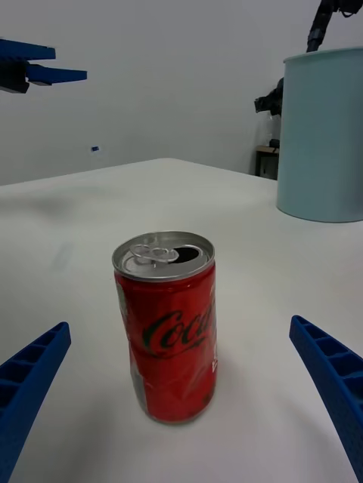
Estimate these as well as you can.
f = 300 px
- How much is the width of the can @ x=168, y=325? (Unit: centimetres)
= 5.0
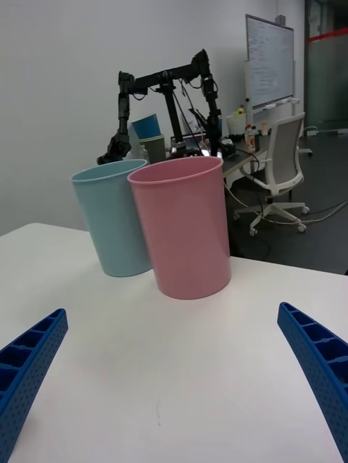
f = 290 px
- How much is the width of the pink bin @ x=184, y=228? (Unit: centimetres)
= 14.3
